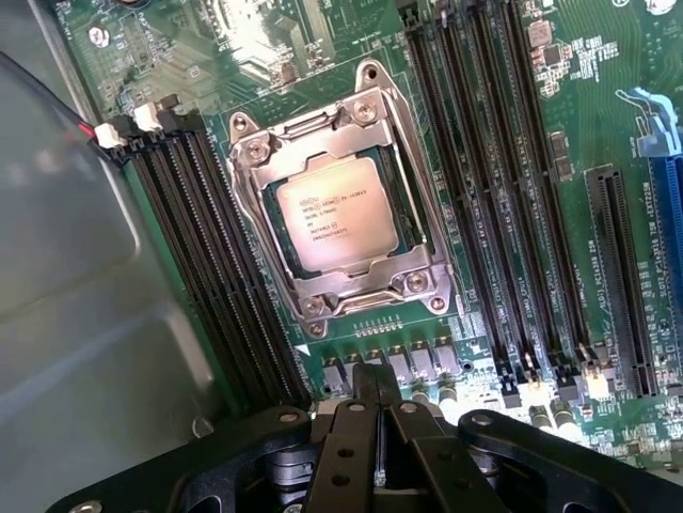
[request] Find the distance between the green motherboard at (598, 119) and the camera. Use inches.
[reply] Looking through the camera, the green motherboard at (598, 119) is about 5.7 in away.
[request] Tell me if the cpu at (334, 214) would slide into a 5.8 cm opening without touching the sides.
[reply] Yes
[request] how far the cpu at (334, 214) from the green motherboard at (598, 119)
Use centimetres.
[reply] The green motherboard at (598, 119) lies at a distance from the cpu at (334, 214) of about 10.0 cm.
